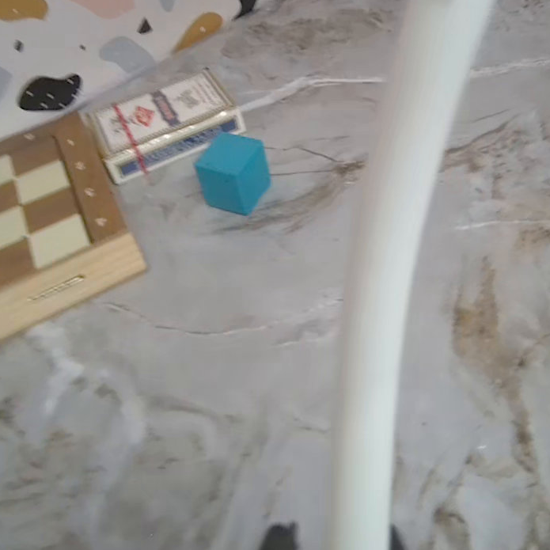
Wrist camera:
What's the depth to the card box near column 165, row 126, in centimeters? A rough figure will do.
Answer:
33 cm
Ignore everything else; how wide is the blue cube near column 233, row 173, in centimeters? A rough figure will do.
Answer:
4 cm
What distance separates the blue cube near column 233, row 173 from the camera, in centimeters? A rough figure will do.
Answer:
28 cm
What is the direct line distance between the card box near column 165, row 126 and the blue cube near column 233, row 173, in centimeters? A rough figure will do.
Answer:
8 cm
